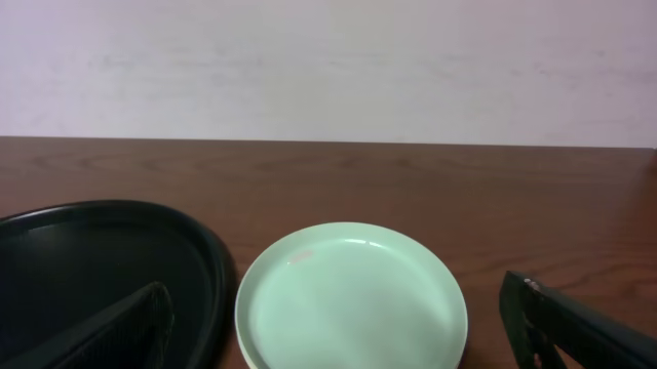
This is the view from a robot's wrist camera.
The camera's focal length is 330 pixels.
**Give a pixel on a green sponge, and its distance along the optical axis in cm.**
I'd need a view that shows the green sponge, and this one doesn't.

**When you look at this photo, can you tell me which of the two, point (520, 342) or point (168, 281), is positioned farther away from the camera that took it?**
Point (168, 281) is the farther one.

**Estimate depth: point (236, 216).**
The depth is 41.8 cm.

**Point to a pale green plate, then give the depth in cm.**
(349, 297), 29.6 cm

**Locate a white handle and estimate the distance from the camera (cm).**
I can't answer that: there isn't a white handle in the photo.

